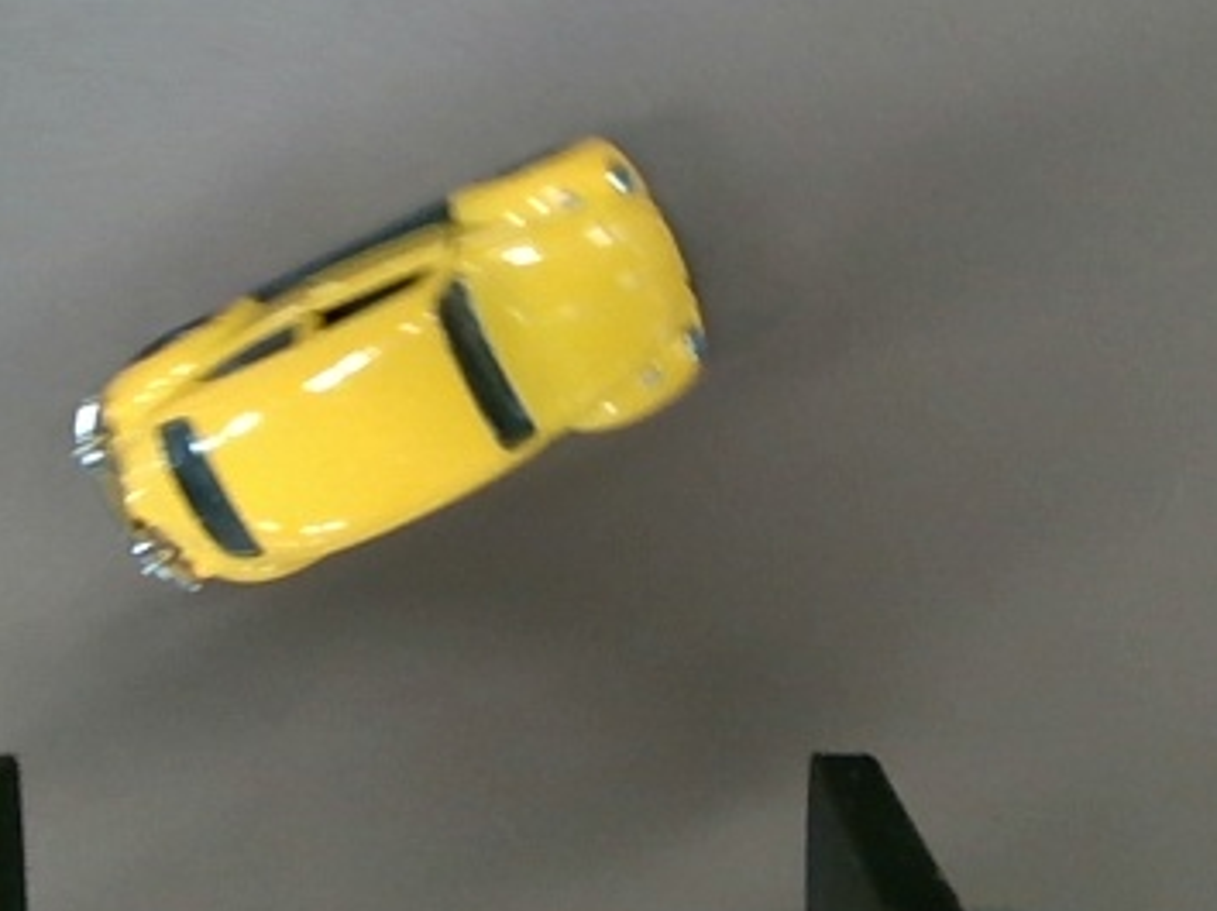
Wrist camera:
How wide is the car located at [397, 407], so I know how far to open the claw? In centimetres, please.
From the image, the width of the car located at [397, 407] is estimated at 4.7 cm.
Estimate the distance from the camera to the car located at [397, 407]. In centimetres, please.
Seen from the camera, the car located at [397, 407] lies at a depth of 21.4 cm.
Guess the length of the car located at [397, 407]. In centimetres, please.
At full length, the car located at [397, 407] measures close to 10.5 cm.
